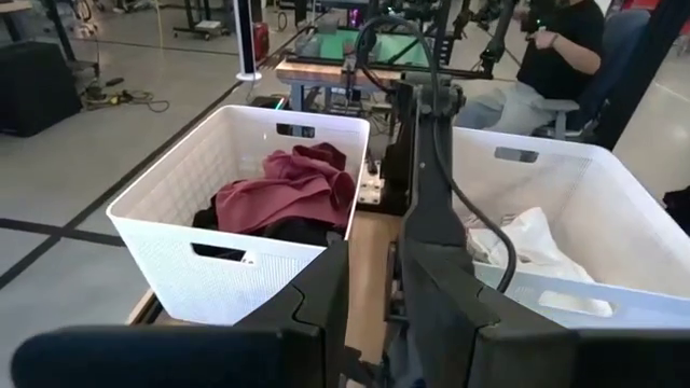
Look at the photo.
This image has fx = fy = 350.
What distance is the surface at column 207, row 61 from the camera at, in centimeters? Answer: about 447.3 cm
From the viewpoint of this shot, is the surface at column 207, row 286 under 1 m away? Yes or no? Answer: yes
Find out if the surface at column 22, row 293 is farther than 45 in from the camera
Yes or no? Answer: yes
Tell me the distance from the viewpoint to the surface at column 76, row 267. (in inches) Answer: about 66.4 in
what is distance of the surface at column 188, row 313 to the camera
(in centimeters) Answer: about 52.1 cm
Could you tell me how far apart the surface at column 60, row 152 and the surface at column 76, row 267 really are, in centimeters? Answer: about 135.1 cm
